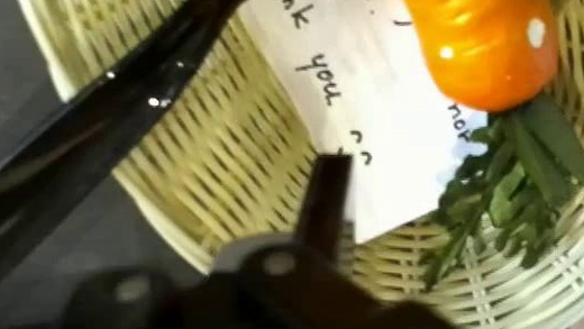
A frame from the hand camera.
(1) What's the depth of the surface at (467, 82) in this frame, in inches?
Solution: ~8.7 in
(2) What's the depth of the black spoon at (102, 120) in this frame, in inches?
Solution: ~8.1 in
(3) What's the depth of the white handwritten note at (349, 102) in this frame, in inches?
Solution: ~10.7 in
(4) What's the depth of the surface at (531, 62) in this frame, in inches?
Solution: ~8.7 in
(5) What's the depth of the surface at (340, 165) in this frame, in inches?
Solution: ~6.0 in
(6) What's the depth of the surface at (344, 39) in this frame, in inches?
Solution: ~10.2 in
